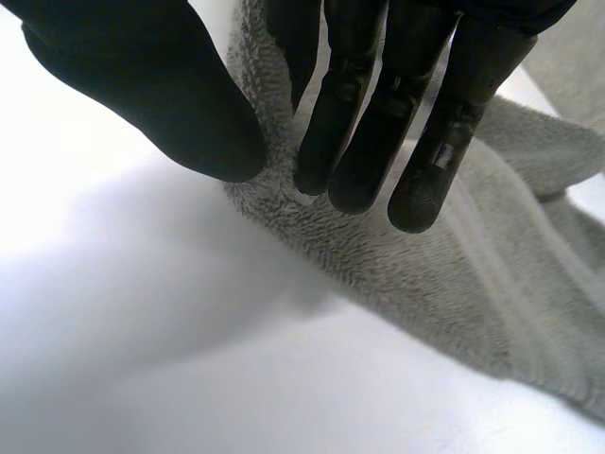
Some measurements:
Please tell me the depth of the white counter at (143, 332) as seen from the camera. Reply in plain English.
It's roughly 13.9 cm from the lens.
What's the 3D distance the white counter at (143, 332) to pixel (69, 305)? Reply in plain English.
Close to 2.7 cm.
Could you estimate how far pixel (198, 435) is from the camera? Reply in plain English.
That's 13.5 cm.
